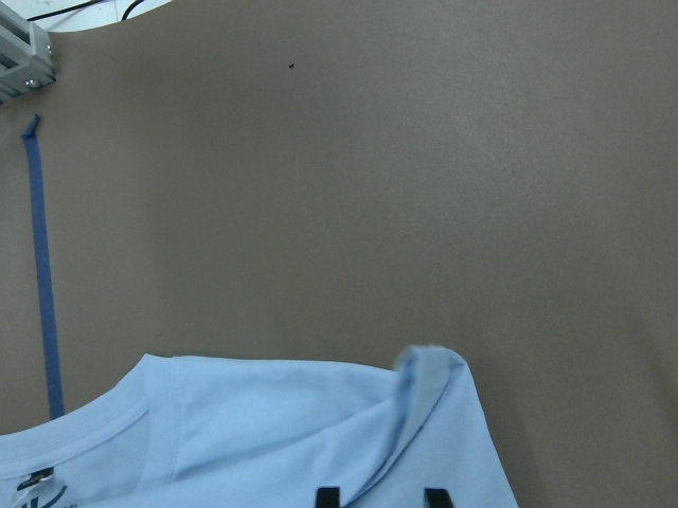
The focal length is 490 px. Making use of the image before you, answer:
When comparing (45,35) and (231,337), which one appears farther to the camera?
(45,35)

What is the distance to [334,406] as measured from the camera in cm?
24.7

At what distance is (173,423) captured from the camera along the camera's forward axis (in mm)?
269

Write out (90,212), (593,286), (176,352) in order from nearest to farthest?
1. (593,286)
2. (176,352)
3. (90,212)

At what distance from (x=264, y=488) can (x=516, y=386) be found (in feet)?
0.446

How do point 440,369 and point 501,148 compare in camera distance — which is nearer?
point 440,369

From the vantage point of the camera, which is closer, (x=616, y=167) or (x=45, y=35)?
(x=616, y=167)

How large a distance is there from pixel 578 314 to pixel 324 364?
0.127 m

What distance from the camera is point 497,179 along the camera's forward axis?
254mm

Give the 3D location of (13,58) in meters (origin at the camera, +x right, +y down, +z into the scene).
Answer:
(-0.205, -0.122, 0.306)

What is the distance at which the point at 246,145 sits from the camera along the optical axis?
0.958 ft

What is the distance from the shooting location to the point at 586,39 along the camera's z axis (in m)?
0.257

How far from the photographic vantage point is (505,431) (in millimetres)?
230

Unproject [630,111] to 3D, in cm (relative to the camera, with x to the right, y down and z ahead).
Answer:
(14.5, -7.1, 24.5)

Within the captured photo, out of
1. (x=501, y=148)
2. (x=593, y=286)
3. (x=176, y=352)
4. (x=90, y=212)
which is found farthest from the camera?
(x=90, y=212)

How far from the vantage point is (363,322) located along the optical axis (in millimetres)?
255

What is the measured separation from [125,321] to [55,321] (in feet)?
0.163

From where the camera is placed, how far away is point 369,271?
0.852 feet

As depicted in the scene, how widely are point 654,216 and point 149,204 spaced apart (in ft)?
0.902

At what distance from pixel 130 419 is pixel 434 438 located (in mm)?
169

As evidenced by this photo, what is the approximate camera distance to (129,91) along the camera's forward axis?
0.320 m

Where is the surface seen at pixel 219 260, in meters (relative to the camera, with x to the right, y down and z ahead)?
(-0.069, 0.005, 0.282)

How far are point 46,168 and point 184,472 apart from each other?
0.216 m
